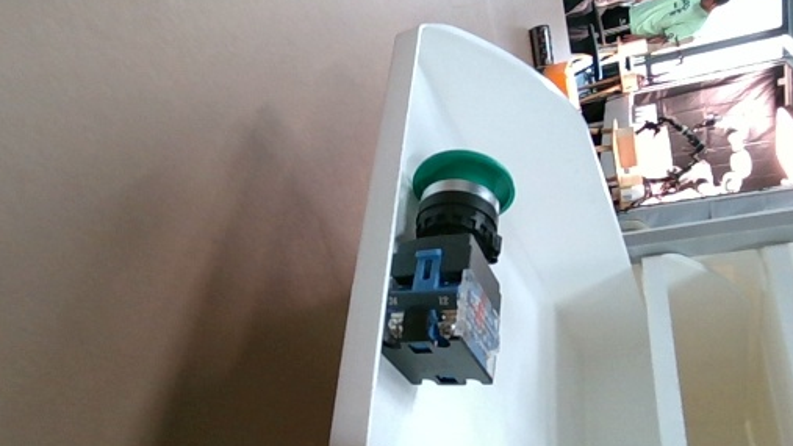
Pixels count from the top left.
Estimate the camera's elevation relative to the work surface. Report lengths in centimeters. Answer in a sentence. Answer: The lens's height over the work surface is 16.2 centimetres.
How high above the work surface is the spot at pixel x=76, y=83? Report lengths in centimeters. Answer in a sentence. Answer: Measured up from the work surface, the spot at pixel x=76, y=83 is at 0.0 centimetres.
